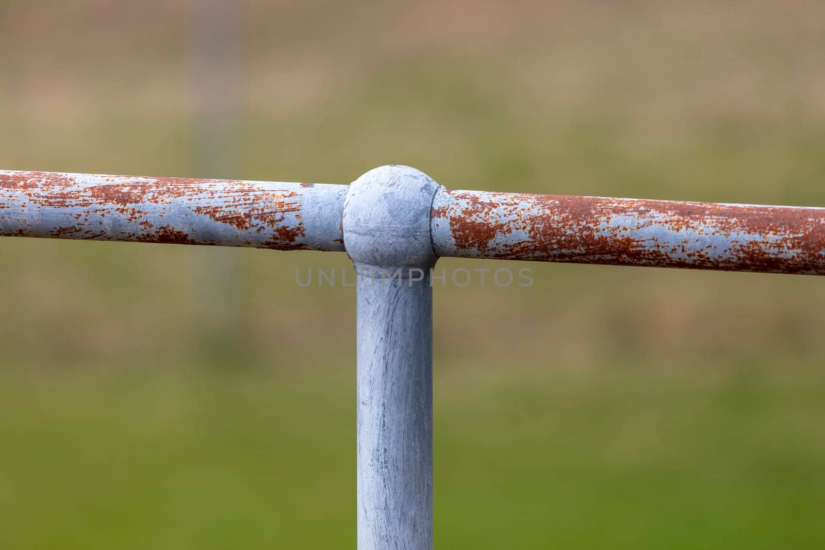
<question>How far away from the viewer does the rounded ball joint at (390, 220) sit (cm)? Tell me briefly.</question>
<answer>Maybe 75.6 centimetres.</answer>
<question>Let's figure out how wide the rounded ball joint at (390, 220) is. I need it in cm. Tell me briefly.</question>
<answer>Something like 5.6 centimetres.</answer>
